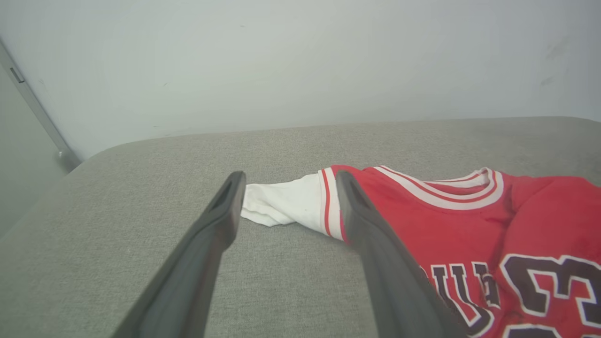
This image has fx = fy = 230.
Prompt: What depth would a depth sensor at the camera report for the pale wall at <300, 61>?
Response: 54.5 cm.

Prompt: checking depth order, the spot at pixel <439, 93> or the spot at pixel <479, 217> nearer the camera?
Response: The spot at pixel <479, 217>.

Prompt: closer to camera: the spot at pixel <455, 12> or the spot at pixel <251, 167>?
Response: The spot at pixel <251, 167>.

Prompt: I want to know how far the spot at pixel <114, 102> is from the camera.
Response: 56.9 cm.

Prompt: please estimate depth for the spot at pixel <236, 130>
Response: 63.5 cm.

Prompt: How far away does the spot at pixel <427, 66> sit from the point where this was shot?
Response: 57.5 cm.

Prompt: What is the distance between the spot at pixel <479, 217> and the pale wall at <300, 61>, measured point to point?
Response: 47.0 cm.

